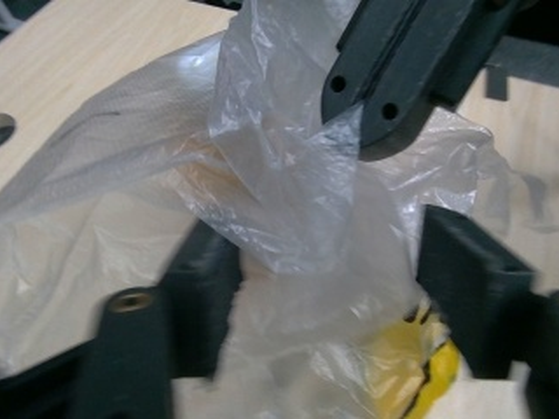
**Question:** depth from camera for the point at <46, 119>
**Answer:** about 0.367 metres

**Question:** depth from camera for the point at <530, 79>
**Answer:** about 1.205 metres

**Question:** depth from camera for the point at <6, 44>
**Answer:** about 0.427 metres

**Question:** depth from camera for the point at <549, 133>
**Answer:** about 0.334 metres

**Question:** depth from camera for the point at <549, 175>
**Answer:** about 0.312 metres

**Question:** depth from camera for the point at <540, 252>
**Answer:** about 0.276 metres

